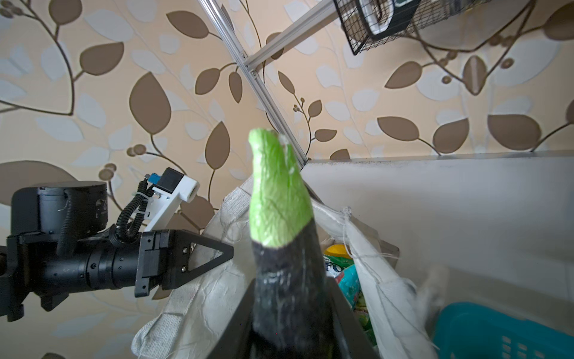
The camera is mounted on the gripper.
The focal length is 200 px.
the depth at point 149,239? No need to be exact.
Roughly 0.23 metres

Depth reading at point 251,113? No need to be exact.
Roughly 0.77 metres

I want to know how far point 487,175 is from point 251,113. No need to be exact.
Roughly 0.70 metres

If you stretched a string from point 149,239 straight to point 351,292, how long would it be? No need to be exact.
Roughly 0.25 metres

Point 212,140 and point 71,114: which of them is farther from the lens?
Point 212,140

